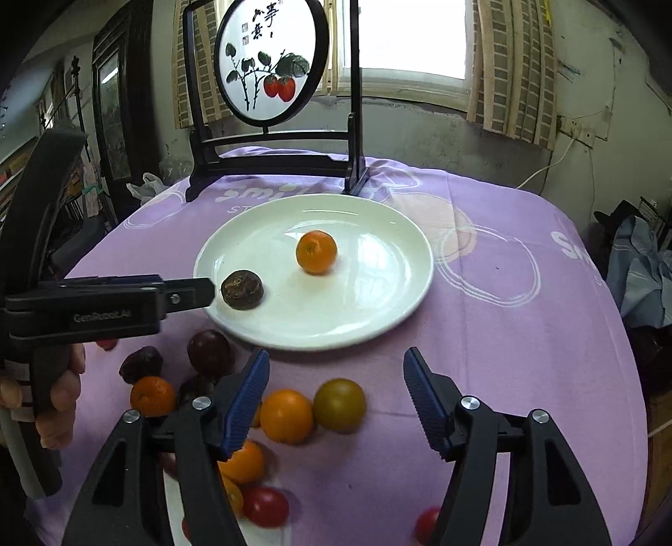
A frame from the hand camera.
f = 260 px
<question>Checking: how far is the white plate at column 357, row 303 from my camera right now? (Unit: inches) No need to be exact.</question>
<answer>That's 10 in.</answer>
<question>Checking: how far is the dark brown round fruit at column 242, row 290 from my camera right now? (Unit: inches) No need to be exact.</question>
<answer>That's 9 in.</answer>
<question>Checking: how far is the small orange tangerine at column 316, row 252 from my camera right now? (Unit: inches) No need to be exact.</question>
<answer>That's 10 in.</answer>
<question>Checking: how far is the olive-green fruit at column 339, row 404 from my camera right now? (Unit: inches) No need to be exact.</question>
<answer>That's 6 in.</answer>
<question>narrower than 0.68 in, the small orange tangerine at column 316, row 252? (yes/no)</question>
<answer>No</answer>
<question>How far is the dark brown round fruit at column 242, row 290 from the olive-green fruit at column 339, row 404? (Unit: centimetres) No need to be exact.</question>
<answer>roughly 14 cm</answer>
